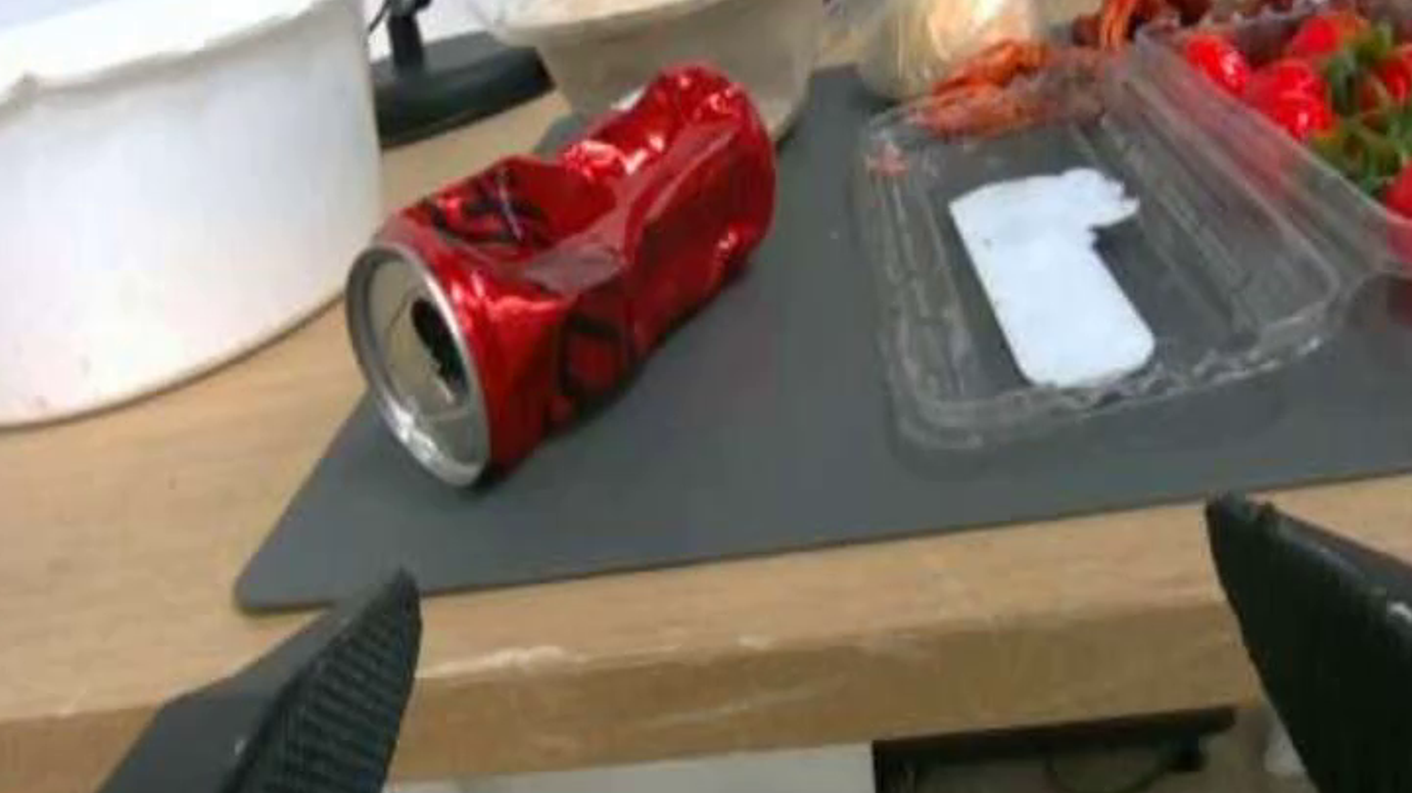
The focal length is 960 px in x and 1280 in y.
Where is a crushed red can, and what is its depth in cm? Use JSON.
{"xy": [504, 300], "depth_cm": 24.5}
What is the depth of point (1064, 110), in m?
0.373
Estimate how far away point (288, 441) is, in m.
0.323
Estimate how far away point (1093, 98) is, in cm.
36.8
